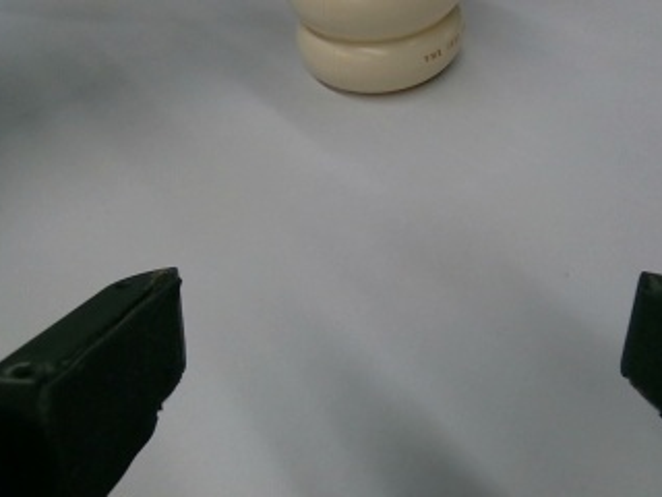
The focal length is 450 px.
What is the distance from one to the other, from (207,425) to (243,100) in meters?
0.198

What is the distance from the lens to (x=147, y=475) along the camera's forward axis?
0.160m

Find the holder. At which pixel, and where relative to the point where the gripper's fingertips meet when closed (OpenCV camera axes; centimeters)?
[381, 48], offset (1.2, -11.4, 12.9)

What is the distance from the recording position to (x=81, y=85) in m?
0.328

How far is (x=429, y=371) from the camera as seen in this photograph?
163 mm

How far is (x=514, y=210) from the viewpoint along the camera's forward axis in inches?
7.87

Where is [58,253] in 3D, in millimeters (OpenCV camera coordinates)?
(-136, 3, 233)

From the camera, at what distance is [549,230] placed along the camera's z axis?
190mm

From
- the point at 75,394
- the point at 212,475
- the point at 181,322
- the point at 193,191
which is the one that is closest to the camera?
the point at 75,394

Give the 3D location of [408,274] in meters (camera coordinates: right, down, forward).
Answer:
(0.033, 0.011, 0.190)

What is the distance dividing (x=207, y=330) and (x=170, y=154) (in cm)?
12.2

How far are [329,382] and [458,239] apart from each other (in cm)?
8.3

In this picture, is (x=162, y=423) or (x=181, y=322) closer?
(x=181, y=322)

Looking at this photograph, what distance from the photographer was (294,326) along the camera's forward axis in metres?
0.185

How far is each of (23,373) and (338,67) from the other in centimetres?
23.2

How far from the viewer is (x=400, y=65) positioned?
0.246 m

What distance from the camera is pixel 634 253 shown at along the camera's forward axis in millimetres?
176

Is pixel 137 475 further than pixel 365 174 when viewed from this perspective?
No
